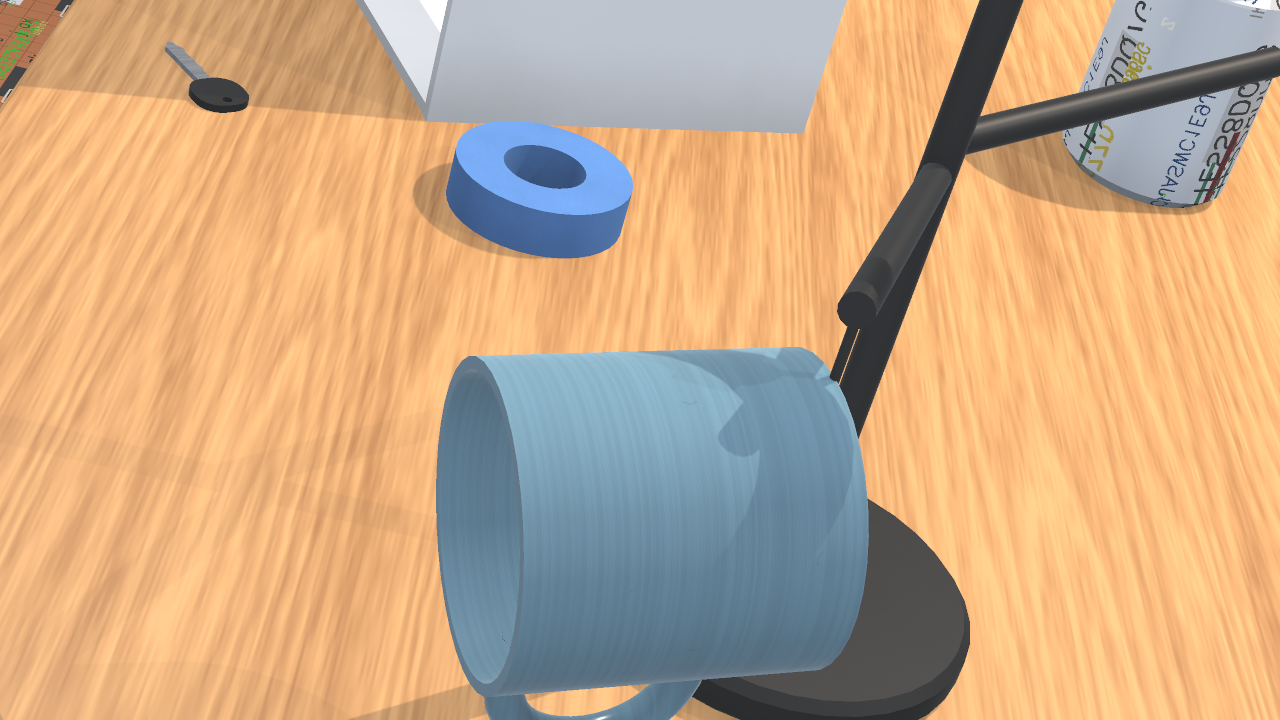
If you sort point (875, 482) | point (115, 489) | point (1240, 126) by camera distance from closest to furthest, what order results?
1. point (115, 489)
2. point (875, 482)
3. point (1240, 126)

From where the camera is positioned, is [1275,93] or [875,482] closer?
[875,482]

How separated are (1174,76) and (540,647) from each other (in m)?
0.271

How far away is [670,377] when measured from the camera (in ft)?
1.531

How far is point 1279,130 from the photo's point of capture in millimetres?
1068

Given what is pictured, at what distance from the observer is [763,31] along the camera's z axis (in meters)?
0.887

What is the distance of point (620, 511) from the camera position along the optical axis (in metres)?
0.445

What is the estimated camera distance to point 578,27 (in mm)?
852

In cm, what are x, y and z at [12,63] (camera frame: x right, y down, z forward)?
(-74.7, -35.3, 253.7)

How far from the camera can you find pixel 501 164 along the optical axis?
31.36 inches

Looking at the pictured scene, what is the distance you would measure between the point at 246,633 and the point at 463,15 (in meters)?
0.326

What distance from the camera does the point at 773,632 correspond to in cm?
46.5

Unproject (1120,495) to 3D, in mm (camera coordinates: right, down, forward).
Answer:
(169, 48, 749)

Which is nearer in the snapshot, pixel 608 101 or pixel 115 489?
pixel 115 489

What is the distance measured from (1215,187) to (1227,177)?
0.012 metres

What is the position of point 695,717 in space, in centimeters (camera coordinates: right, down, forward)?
(1.6, 10.0, 59.8)

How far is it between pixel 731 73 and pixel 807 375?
435 mm

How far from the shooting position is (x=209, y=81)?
827 mm

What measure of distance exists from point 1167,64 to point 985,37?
406 mm

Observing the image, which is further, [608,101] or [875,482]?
[608,101]

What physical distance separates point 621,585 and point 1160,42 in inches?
21.82

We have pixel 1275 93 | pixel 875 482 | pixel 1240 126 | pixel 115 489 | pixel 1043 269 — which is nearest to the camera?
pixel 115 489

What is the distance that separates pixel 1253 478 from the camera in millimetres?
781
